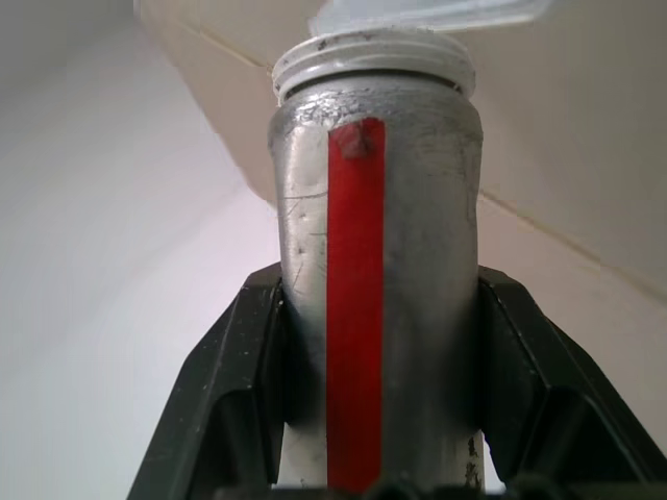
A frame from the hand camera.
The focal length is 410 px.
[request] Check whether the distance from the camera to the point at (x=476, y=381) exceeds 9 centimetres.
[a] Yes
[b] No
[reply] b
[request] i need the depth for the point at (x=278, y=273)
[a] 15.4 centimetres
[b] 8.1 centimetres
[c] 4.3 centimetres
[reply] b
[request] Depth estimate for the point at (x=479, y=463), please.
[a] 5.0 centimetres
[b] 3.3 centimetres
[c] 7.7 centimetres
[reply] c
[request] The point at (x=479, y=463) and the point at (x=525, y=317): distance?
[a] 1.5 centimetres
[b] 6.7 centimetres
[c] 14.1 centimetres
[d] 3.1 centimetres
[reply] d
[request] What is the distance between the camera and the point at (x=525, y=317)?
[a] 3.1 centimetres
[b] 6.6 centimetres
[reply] b
